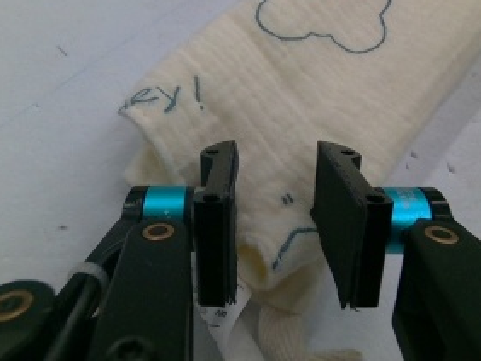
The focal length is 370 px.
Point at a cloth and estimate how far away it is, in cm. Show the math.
Pixel: (335, 58)
Opposite edges: (231, 9), (414, 135)
Span in pixels = sqrt((414 - 231)^2 + (135 - 9)^2) = 222 px
Physical span: about 7.7 cm
Depth = focal length * physical span / span in pixels = 370 * 7.7 / 222 = 12.8 cm
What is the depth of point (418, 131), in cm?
13.6
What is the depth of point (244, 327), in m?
0.093
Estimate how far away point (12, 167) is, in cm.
11.5
